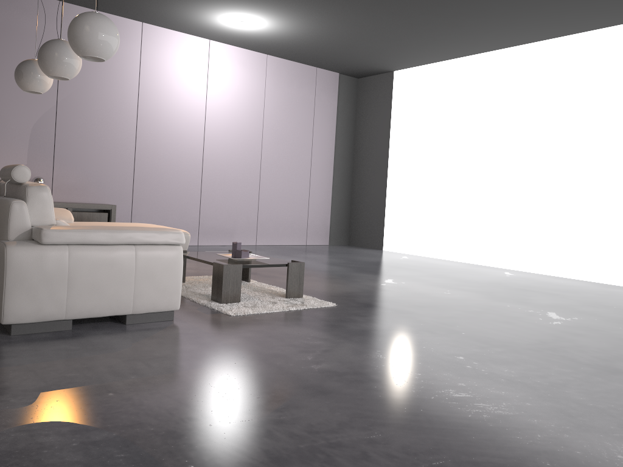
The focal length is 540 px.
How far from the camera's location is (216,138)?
7.96 metres

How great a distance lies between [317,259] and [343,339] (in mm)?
3956

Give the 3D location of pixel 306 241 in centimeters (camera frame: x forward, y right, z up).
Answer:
(910, -8, -59)

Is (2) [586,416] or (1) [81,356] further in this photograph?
(1) [81,356]

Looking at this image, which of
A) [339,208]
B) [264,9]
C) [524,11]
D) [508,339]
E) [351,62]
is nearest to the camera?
[508,339]

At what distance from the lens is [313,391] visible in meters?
2.13

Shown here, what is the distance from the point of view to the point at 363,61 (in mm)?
8477

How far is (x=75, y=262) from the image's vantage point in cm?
279

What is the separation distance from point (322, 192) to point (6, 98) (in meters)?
4.88

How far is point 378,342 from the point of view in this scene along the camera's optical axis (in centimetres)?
294

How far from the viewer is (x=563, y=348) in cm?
307

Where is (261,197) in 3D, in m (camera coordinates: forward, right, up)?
(8.50, -0.78, 0.15)

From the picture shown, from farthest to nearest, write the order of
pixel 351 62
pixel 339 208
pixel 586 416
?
pixel 339 208 > pixel 351 62 > pixel 586 416

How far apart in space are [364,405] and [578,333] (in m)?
2.13

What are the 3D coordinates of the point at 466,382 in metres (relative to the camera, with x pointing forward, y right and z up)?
(2.35, 0.68, -0.77)

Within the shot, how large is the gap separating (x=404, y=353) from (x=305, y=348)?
51 cm

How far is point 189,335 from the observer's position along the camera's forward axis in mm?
2847

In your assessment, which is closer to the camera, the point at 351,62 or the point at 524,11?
the point at 524,11

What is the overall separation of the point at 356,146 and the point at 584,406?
7732 millimetres

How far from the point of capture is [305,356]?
2.61 metres

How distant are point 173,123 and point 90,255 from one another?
4.97 metres

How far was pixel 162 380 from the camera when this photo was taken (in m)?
2.14

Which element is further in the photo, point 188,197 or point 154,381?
point 188,197
